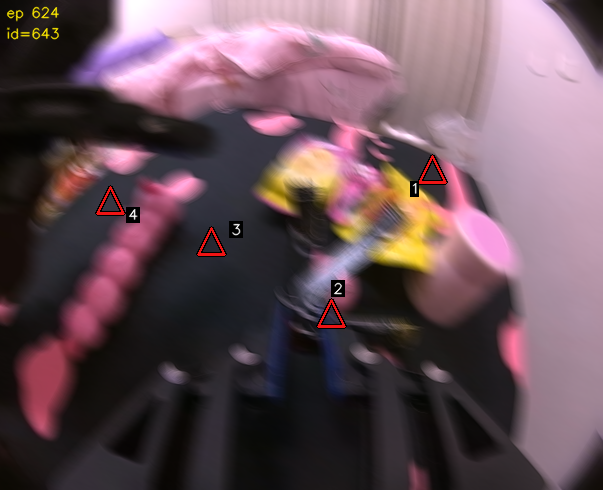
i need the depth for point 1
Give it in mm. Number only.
280

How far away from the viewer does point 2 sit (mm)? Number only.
109

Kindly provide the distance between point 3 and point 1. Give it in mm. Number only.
301

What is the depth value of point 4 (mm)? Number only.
186

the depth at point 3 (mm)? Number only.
166

